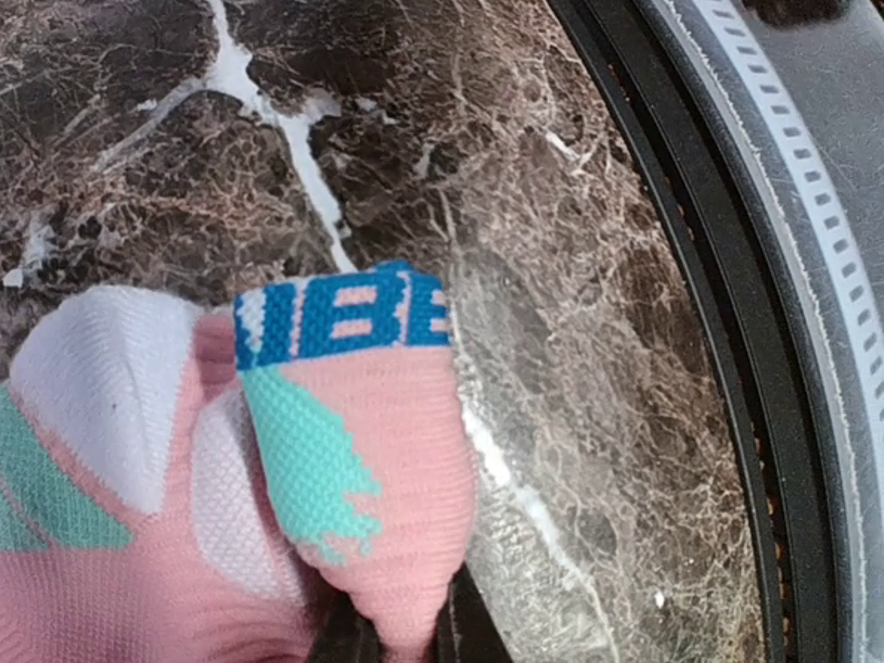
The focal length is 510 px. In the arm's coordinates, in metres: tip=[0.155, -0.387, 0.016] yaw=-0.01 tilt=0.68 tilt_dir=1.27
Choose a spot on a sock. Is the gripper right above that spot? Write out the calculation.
Sock: at (346, 376)
Spot straight below the gripper: (407, 578)
Error right in the picture ≈ -0.014 m
Error up in the picture ≈ 0.039 m
Picture right, in the arm's axes = (cos(yaw), sin(yaw)) = (cos(-0.01), sin(-0.01)) = (1.000, -0.010)
Picture up, in the arm's axes = (-sin(yaw), cos(yaw)) = (0.010, 1.000)
Move = error right × picture right + error up × picture up = -0.014 × (1.000, -0.010) + 0.039 × (0.010, 1.000) = (-0.014, 0.039) m
Goal = tip + move = (0.155, -0.387) + (-0.014, 0.039) = (0.141, -0.348) m
Distance to move = √((-0.014)² + 0.039²) = 0.041 m
Lined up (within 0.02 m)? 0.041 ≥ 0.02, so no
